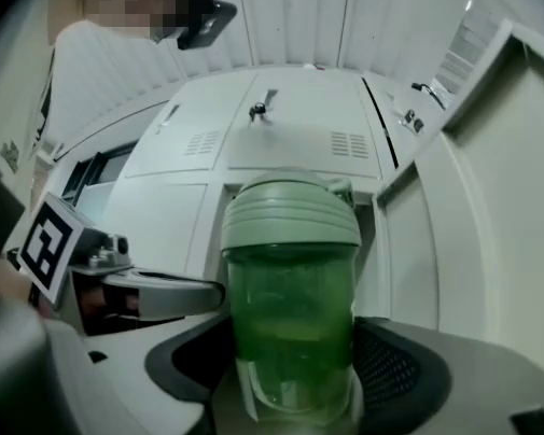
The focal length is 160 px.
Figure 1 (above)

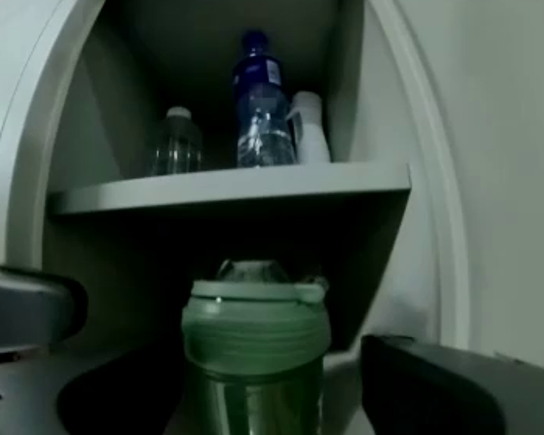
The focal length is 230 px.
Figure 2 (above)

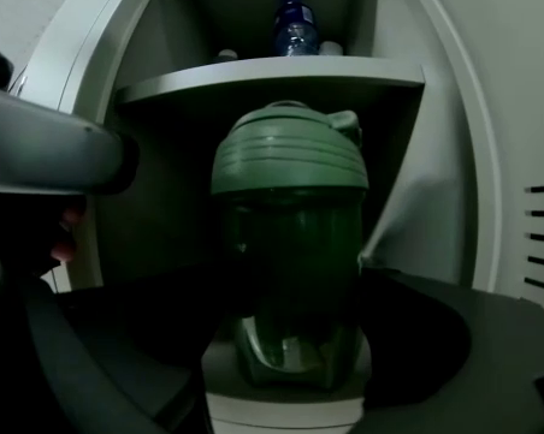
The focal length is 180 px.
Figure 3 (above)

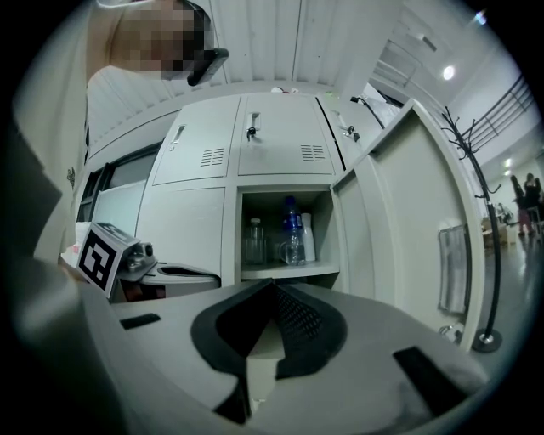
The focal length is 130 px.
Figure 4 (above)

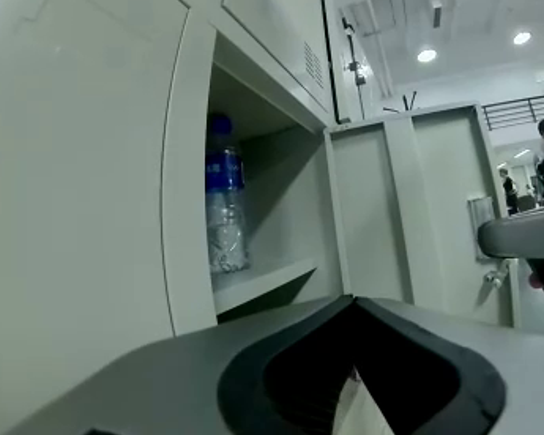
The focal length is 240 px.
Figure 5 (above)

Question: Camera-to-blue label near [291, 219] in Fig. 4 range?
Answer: Maybe 409 millimetres.

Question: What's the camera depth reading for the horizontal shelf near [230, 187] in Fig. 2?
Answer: 153 millimetres or so.

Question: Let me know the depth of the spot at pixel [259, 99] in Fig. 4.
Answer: 407 millimetres.

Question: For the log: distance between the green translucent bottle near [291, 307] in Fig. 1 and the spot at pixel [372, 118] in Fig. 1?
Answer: Roughly 403 millimetres in a straight line.

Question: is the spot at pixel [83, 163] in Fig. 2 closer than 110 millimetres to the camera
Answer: no

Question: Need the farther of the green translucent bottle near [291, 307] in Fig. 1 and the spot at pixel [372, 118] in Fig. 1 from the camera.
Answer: Farther: the spot at pixel [372, 118] in Fig. 1

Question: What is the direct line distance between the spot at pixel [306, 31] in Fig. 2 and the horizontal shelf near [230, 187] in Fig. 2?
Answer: Estimated: 274 millimetres.

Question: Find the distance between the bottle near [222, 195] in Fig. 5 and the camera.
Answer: About 350 millimetres.

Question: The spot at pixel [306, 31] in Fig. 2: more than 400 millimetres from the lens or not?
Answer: no

